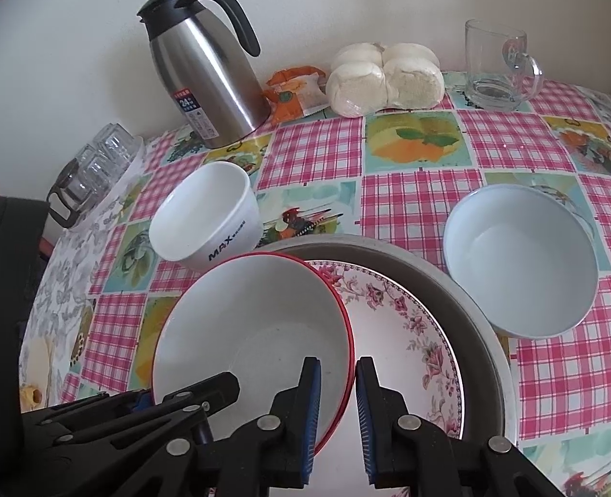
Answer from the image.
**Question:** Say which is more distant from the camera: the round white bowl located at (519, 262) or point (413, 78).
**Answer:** point (413, 78)

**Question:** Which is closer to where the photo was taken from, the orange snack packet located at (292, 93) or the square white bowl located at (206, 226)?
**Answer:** square white bowl

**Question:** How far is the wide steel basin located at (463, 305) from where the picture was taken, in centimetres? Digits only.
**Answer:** 13.7

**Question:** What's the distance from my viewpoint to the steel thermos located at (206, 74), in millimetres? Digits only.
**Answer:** 342

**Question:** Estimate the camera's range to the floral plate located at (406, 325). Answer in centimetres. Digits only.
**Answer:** 15.8

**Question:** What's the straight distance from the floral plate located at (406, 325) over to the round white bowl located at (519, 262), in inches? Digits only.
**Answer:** 4.0

